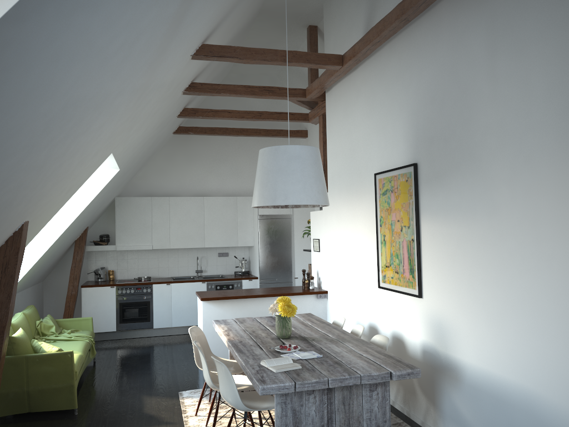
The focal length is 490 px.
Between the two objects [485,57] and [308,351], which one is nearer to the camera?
[485,57]

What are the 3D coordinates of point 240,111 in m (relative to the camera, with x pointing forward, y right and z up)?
(7.69, -0.68, 1.59)

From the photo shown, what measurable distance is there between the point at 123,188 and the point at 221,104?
247 centimetres

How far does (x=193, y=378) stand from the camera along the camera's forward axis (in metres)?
5.88

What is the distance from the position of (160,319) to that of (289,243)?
2561 mm

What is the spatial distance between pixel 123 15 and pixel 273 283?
261 inches

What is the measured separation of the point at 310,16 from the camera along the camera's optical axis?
7.00 meters

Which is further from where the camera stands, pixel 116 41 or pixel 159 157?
pixel 159 157

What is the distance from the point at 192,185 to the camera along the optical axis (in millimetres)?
9201

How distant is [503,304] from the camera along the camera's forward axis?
3.31 meters

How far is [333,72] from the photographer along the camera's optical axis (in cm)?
561

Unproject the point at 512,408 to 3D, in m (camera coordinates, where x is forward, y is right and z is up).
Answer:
(3.24, 1.50, -1.28)

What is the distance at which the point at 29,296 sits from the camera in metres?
7.50

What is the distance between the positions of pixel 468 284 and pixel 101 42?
2.94 m

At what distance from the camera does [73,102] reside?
9.50ft

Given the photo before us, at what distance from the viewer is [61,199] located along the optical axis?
4660 millimetres

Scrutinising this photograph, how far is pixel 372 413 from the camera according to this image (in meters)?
3.47

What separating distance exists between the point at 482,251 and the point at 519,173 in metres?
0.65

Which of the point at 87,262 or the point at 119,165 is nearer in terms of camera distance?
the point at 119,165

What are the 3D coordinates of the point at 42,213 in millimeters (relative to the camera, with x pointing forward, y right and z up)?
(4414, -2168, -2)

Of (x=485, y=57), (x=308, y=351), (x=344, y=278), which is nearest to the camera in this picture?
(x=485, y=57)

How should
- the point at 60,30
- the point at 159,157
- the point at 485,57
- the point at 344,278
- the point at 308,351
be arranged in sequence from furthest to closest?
the point at 159,157 → the point at 344,278 → the point at 308,351 → the point at 485,57 → the point at 60,30

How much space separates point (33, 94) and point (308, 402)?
2.50 meters
